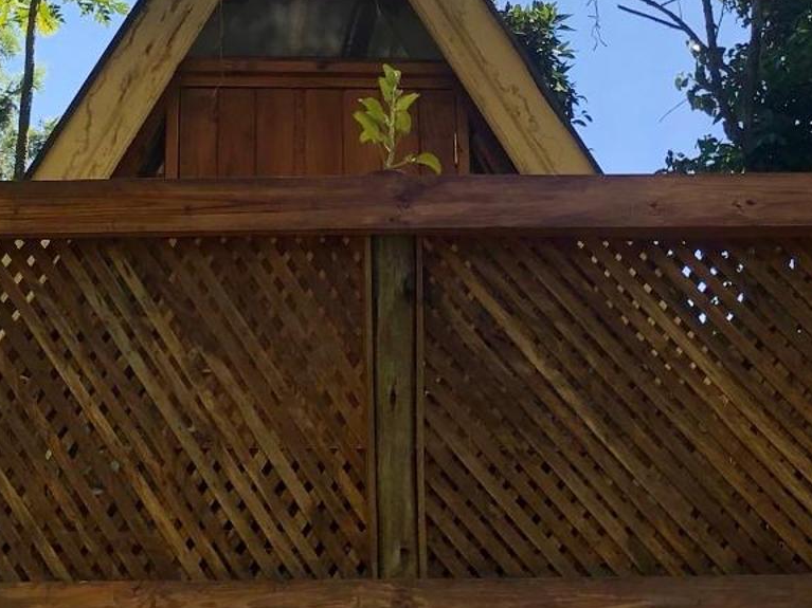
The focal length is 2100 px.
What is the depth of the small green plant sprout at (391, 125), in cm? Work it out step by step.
Endpoints: (385, 63), (423, 173)
Actual size ≈ 33.0 cm
Size in pixels = √((423 − 385)² + (173 − 63)²) = 116 px
Distance from the camera = focal length × actual size ÷ size in pixels = 2100 × 33.0 ÷ 116 = 597.4 cm
